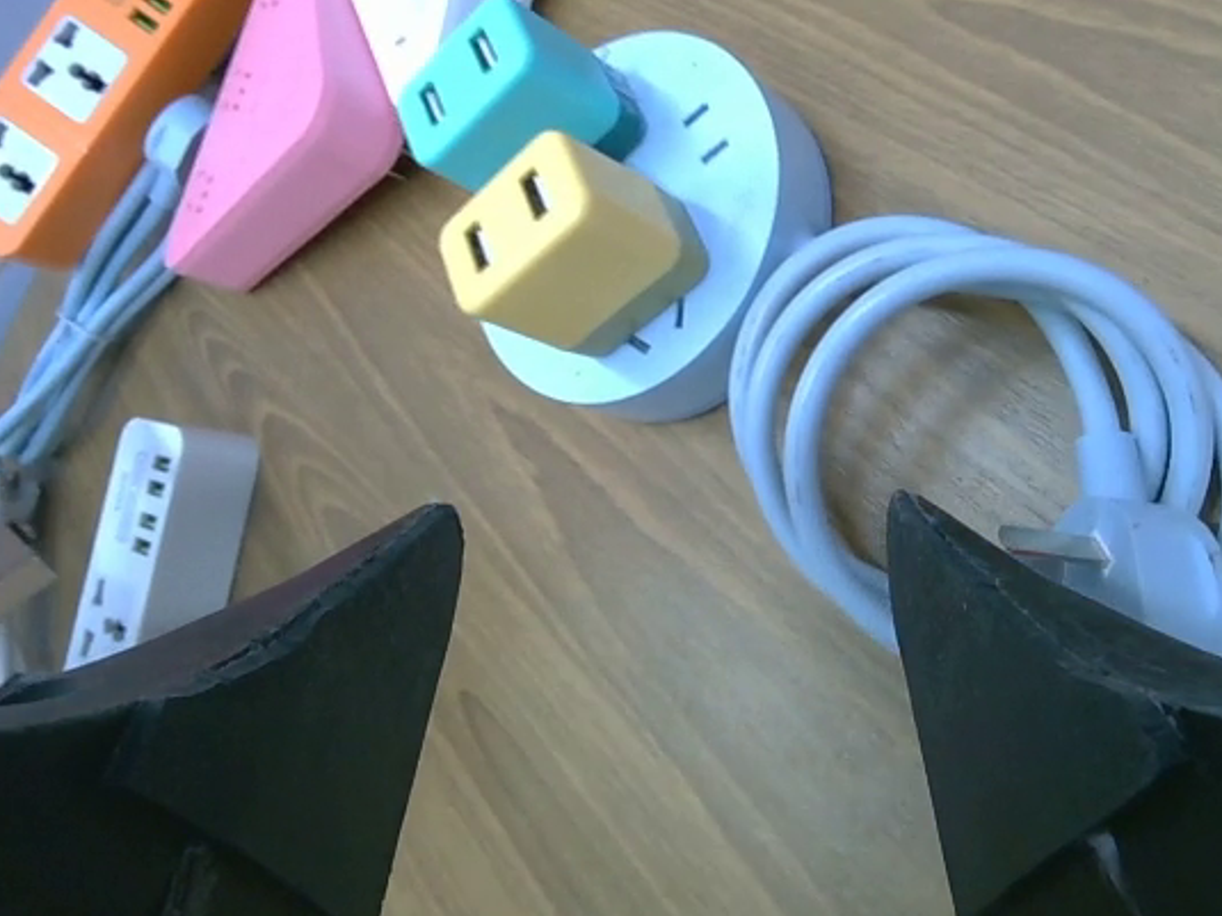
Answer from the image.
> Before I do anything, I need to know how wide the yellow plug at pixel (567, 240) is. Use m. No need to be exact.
approx. 0.05m
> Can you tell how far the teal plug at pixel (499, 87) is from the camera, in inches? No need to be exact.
approx. 8in
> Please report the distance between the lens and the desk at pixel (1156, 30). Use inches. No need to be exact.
approx. 8in
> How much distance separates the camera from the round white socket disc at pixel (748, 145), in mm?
approx. 210mm
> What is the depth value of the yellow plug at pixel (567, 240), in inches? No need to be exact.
approx. 7in
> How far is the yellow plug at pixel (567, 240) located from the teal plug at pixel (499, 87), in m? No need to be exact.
approx. 0.04m
